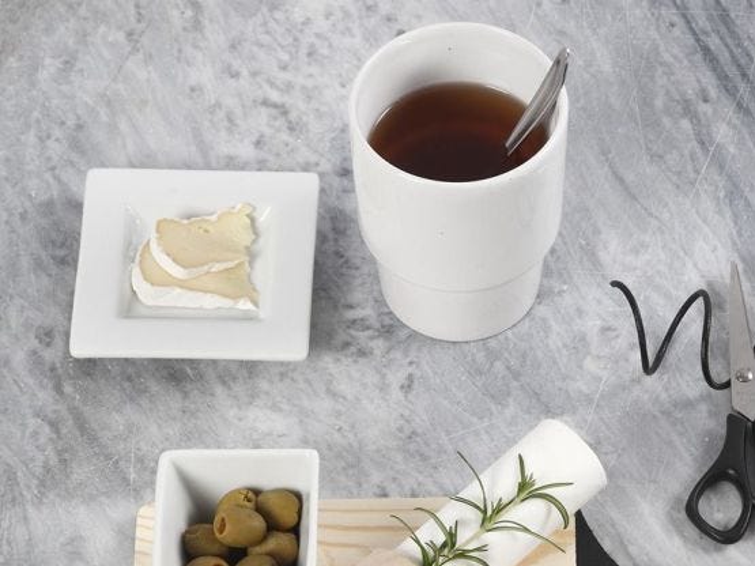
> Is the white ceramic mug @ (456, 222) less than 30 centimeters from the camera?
no
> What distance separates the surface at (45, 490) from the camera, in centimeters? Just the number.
88
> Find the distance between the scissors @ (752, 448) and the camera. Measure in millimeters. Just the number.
875
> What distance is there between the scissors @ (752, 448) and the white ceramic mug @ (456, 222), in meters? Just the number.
0.16
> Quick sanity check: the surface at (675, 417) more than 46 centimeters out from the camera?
yes
